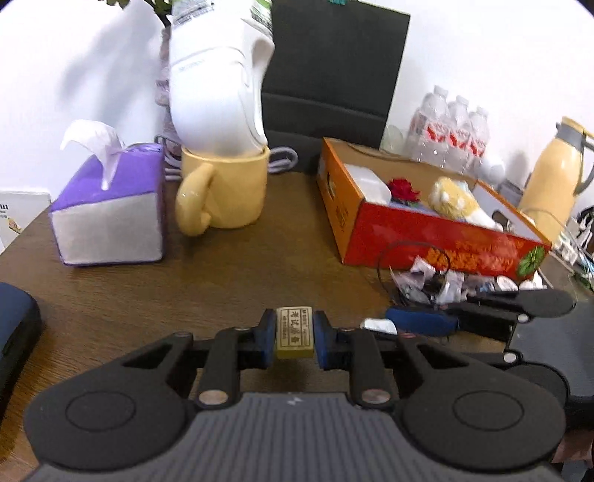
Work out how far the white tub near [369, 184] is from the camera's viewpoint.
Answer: 35.3 centimetres
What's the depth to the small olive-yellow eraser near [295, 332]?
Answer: 13.2 centimetres
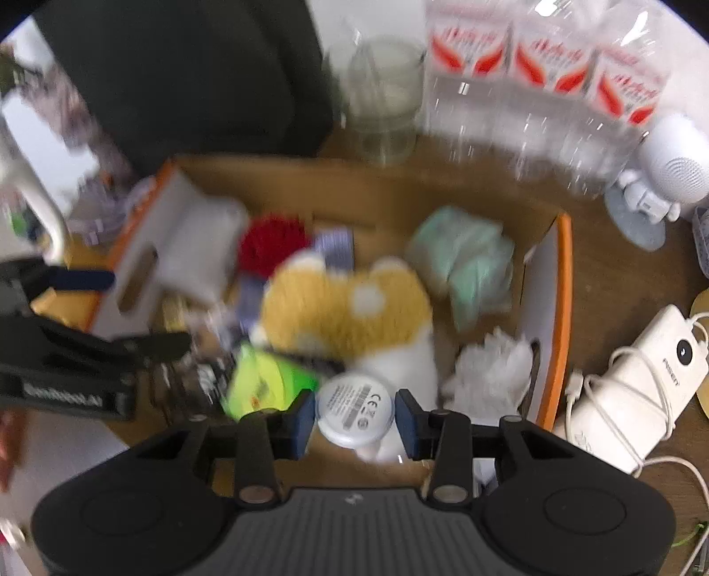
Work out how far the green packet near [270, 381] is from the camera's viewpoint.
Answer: 19.8 centimetres
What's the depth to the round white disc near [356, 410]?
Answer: 12.8 centimetres
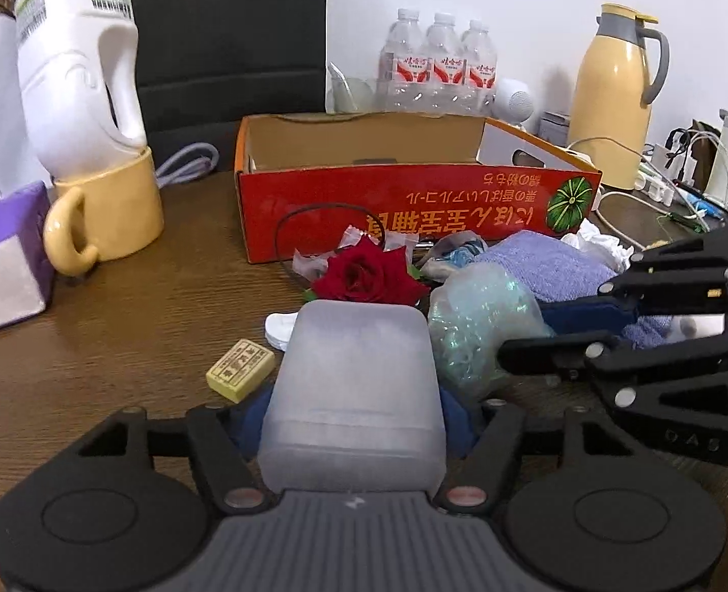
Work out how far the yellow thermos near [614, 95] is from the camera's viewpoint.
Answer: 42.4 centimetres
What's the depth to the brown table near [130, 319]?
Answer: 21.4 centimetres
